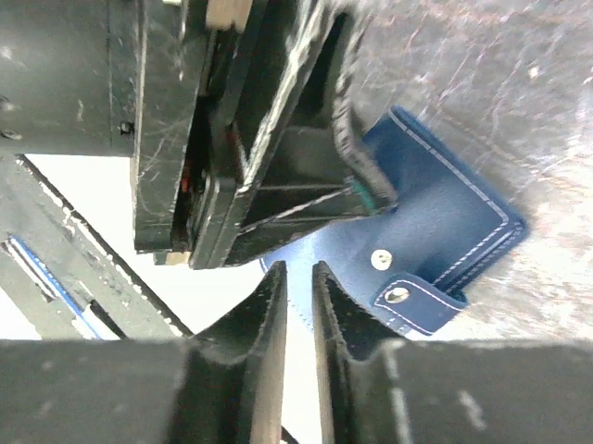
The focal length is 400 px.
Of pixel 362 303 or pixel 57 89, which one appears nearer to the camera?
pixel 57 89

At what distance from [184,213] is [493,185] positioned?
128mm

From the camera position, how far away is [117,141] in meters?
0.093

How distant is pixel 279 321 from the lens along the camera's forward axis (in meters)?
0.101

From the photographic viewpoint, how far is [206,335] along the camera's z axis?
81 mm

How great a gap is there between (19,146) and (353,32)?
0.076 metres

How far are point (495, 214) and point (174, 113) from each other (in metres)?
0.134

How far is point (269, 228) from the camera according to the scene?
146mm

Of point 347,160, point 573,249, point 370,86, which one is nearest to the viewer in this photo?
point 347,160

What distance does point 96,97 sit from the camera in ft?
0.275

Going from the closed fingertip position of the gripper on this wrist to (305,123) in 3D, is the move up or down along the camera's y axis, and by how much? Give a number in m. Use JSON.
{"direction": "up", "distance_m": 0.041}

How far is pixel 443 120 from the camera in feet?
0.575

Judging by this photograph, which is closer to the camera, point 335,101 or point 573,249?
point 335,101

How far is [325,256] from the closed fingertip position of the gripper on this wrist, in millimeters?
52

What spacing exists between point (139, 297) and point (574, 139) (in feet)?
0.870

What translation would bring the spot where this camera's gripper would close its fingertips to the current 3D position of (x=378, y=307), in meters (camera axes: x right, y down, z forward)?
(0.035, 0.020, 0.026)

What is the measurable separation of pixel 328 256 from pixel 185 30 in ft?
0.479

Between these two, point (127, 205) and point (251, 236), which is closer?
point (251, 236)

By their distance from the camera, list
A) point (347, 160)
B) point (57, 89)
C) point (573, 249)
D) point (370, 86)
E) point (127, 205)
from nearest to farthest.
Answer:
point (57, 89) < point (347, 160) < point (573, 249) < point (370, 86) < point (127, 205)

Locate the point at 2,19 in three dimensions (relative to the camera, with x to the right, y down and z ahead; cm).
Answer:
(-5.2, -3.6, 7.2)

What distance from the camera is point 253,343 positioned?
0.076m

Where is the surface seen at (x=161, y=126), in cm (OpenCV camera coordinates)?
(-2.7, -1.9, 8.1)

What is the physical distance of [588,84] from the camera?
150 millimetres

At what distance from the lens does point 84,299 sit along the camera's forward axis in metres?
0.306

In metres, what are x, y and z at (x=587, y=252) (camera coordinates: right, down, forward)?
(0.117, 0.012, 0.157)

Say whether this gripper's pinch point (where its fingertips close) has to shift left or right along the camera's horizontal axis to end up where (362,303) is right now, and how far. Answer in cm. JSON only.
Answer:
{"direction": "right", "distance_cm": 3.0}
